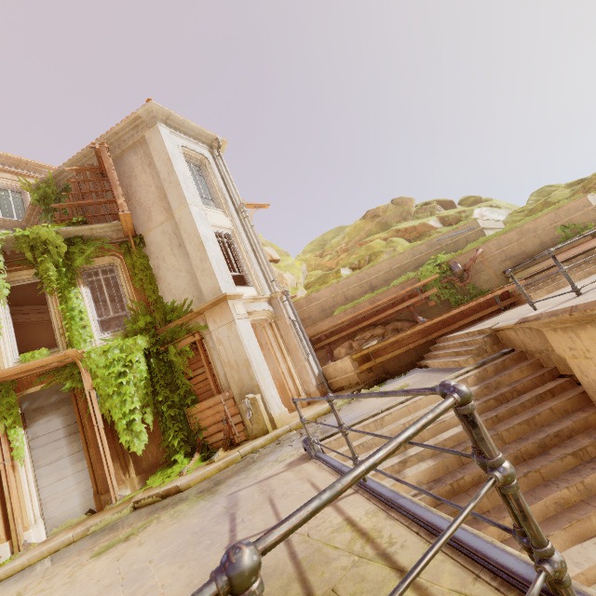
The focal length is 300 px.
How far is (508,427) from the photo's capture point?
4.91 meters

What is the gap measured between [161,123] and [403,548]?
1476 centimetres

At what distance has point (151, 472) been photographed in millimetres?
9352

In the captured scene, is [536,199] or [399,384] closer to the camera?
[399,384]

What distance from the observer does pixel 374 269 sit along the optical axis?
14.8 metres

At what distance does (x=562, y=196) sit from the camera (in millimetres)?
15820

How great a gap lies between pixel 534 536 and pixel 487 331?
6.77m

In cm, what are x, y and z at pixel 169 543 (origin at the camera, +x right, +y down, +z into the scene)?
(-177, 340, 412)

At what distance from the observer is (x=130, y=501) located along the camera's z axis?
24.9 ft

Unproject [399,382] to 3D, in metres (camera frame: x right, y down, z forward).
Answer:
(2.99, 2.47, 8.75)

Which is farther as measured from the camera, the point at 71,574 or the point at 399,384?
the point at 399,384

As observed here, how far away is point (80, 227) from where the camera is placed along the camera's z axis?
1059 cm

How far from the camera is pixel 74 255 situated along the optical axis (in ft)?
34.8

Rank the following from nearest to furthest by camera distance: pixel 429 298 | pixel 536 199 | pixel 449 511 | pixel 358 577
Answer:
1. pixel 358 577
2. pixel 449 511
3. pixel 429 298
4. pixel 536 199

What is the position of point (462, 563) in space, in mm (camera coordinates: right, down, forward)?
(955, 1545, 1731)

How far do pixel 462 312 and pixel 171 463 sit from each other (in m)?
10.5

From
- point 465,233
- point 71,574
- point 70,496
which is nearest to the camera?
point 71,574

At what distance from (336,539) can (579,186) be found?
20110 millimetres

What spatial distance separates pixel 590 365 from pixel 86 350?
12349mm

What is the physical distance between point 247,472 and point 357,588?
4.74m

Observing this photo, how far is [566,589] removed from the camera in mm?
1194

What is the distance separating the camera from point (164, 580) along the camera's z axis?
10.3 ft

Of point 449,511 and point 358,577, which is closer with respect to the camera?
point 358,577
